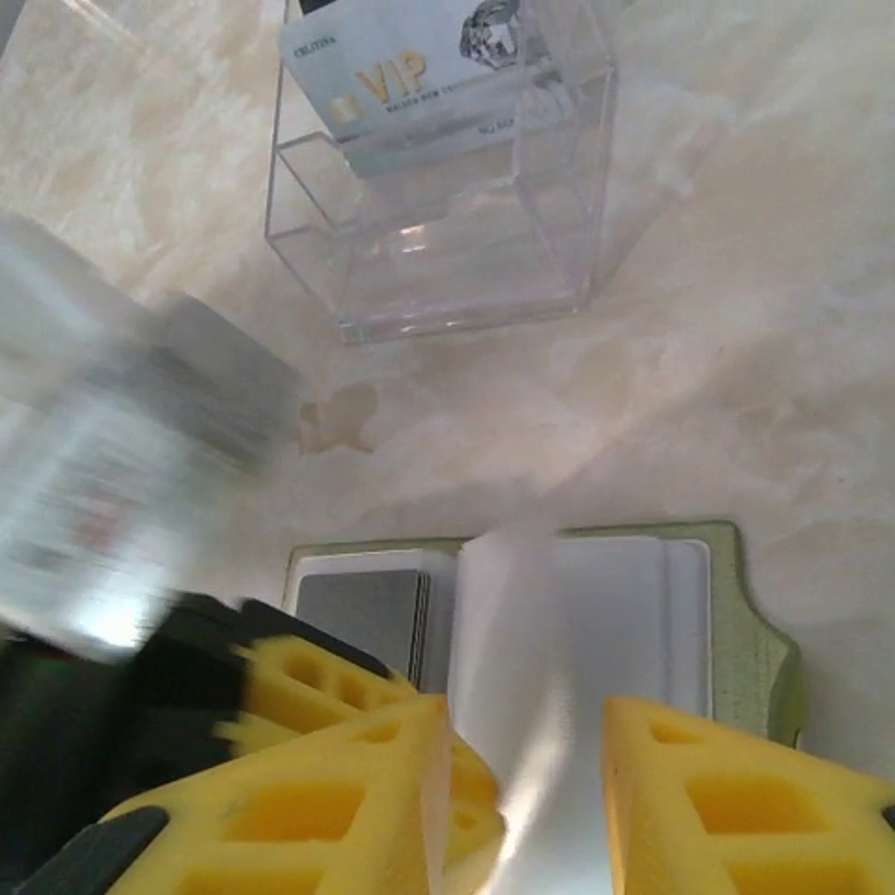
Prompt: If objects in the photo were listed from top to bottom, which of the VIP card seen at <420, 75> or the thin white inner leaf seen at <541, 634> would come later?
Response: the thin white inner leaf

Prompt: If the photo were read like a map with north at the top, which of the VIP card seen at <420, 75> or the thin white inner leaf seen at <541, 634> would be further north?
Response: the VIP card

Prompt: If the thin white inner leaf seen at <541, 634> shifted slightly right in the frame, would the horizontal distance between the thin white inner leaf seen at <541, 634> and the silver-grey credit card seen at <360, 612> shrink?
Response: no

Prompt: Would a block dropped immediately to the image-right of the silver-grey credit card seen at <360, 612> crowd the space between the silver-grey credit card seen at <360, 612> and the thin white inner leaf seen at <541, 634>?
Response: yes

